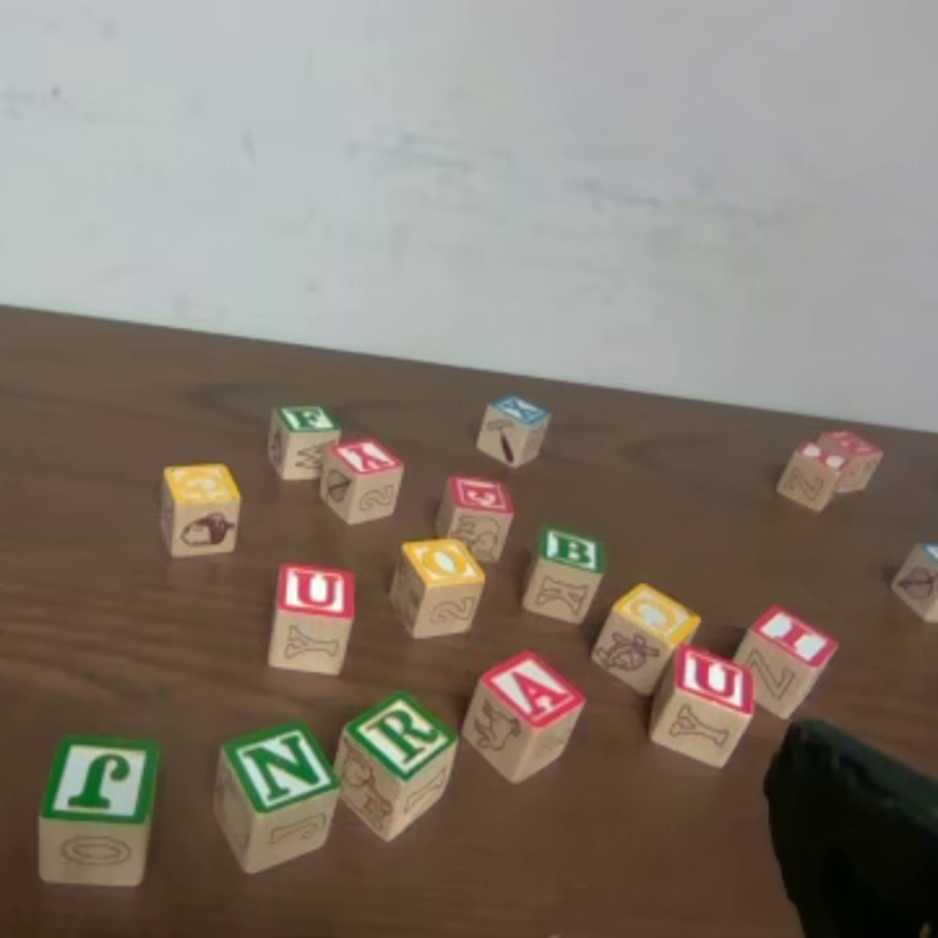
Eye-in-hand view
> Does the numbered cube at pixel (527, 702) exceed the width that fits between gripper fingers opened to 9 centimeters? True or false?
false
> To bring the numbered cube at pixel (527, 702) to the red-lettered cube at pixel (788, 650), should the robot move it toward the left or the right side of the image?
right
